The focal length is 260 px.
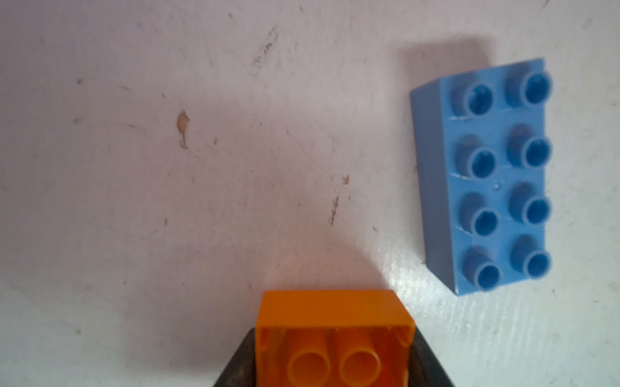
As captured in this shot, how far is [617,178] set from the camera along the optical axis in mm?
97

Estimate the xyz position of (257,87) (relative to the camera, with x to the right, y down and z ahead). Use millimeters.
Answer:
(-17, -32, 85)

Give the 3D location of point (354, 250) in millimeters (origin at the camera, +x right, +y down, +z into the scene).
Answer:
(17, 20, 98)

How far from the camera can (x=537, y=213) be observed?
0.268 feet

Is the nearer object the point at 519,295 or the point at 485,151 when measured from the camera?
the point at 485,151

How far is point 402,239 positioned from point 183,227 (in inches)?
3.15

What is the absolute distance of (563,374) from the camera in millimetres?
112

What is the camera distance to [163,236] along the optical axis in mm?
92

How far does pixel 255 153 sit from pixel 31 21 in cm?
7.1

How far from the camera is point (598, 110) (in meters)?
0.09

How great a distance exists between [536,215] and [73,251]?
0.508 ft

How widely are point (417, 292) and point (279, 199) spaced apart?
0.214ft

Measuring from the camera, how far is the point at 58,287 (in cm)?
9.3

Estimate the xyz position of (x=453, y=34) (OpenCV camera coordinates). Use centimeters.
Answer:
(4.8, -4.9, 8.5)

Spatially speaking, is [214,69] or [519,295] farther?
[519,295]

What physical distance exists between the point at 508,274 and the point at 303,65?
9.5 centimetres

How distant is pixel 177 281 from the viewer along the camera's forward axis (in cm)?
9.6

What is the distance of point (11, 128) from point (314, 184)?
94 mm

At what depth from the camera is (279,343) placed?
78 millimetres

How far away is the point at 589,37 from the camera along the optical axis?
8.7cm
